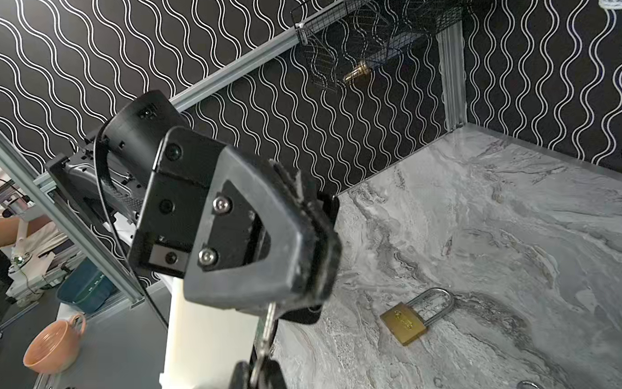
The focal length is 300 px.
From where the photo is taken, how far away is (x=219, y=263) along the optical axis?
11.8 centimetres

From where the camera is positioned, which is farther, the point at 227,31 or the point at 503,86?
the point at 503,86

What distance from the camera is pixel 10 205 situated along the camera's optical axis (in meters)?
0.726

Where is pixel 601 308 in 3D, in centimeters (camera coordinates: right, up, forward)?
(38.4, -14.7, 48.7)

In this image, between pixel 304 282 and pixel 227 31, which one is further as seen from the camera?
pixel 227 31

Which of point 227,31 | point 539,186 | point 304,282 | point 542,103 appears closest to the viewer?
point 304,282

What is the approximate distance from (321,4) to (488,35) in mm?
388

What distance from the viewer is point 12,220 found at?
0.973m

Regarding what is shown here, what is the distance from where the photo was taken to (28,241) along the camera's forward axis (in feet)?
3.381

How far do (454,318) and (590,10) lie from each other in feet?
1.741

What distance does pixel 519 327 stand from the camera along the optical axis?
0.491 meters

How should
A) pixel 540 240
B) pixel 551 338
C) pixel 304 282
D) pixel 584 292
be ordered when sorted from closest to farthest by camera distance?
pixel 304 282 → pixel 551 338 → pixel 584 292 → pixel 540 240

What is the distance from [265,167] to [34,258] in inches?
56.12

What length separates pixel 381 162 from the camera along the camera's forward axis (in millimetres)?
951

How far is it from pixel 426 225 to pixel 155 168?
0.642 meters

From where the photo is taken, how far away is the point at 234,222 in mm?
120

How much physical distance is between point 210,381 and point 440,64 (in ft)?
3.056

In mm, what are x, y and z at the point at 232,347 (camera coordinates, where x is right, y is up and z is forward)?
(-40, -72, 145)

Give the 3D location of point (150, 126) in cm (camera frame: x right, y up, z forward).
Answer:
(-10.8, 4.3, 18.9)

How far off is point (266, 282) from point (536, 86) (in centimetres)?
84.9

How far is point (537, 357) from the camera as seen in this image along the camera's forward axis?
0.459 m

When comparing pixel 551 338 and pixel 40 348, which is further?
pixel 40 348

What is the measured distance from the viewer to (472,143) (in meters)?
0.847
